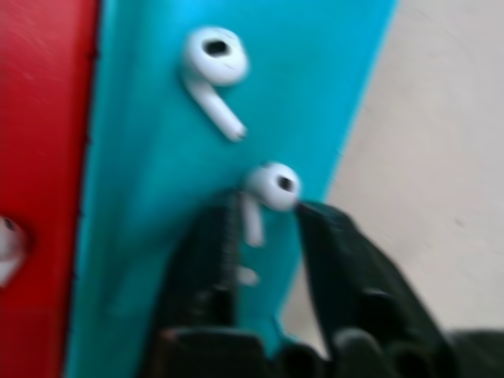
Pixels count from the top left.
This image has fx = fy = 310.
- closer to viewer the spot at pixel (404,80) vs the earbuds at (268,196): the earbuds at (268,196)
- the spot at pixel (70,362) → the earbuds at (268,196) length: 72 mm
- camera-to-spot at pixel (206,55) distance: 79 mm
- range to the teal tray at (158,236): 100 mm
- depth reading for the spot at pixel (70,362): 85 mm
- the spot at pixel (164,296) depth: 61 mm
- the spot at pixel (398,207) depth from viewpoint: 135 mm
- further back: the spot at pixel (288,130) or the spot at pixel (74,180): the spot at pixel (288,130)
